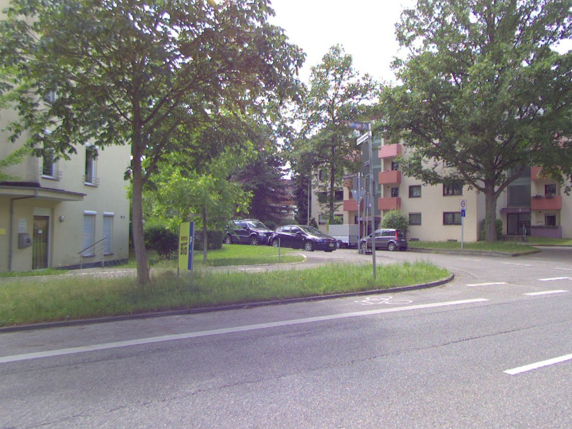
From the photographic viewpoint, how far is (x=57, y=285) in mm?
7948

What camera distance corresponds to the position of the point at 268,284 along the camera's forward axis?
9570 millimetres

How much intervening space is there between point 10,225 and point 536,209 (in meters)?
42.5

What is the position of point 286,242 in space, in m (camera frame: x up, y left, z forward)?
(-1.52, -0.01, 23.61)

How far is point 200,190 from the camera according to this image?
46.4 ft

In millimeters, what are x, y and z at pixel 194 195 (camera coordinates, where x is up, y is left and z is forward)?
(649, 3147, 14449)

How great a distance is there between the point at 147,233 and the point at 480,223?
3006cm

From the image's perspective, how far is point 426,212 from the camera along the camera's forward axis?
138 feet

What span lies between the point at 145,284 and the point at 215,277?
169 centimetres

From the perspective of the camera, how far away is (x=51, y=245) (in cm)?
1769

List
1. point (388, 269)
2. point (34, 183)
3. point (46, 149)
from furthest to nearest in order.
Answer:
point (34, 183) > point (388, 269) > point (46, 149)

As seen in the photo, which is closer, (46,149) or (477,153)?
(46,149)

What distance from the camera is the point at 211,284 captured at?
29.4 ft

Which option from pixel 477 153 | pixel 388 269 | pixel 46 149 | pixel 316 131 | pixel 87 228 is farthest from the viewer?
pixel 316 131

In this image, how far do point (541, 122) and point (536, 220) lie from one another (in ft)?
60.2

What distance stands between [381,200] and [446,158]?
10.9 metres

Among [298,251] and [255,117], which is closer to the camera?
[255,117]

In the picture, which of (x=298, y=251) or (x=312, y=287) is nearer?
(x=312, y=287)

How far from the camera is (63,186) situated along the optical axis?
1838cm

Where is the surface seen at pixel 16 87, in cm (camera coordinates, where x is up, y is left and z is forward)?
(221, 489, 763)

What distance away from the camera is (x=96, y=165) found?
2068 cm

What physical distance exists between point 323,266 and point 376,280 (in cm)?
157

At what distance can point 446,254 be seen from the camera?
2123 cm
